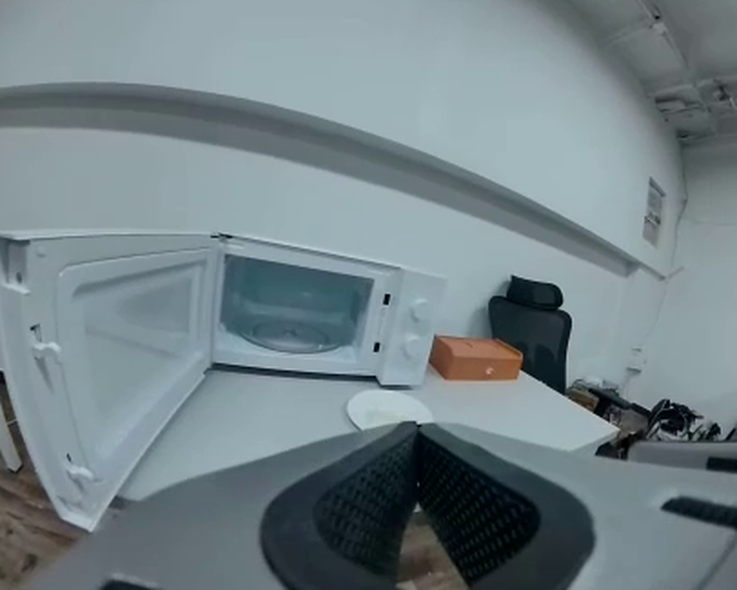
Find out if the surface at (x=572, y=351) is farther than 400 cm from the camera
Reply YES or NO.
NO
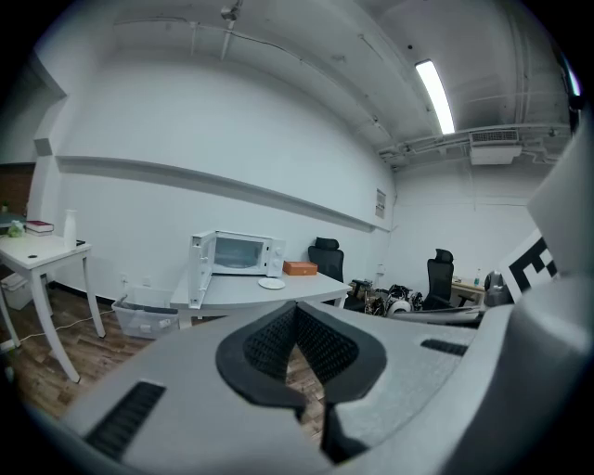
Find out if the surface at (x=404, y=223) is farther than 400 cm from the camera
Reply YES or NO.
NO
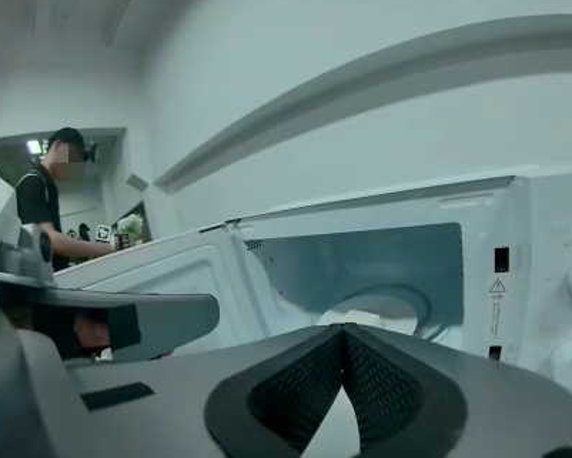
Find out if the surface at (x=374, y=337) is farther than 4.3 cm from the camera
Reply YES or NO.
YES
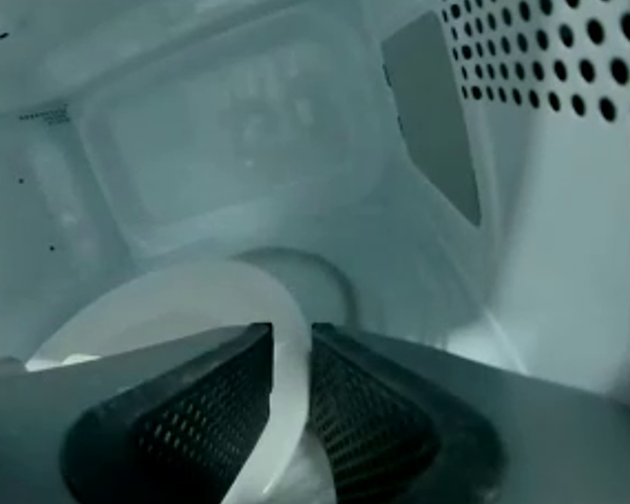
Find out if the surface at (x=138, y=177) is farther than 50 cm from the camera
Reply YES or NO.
NO
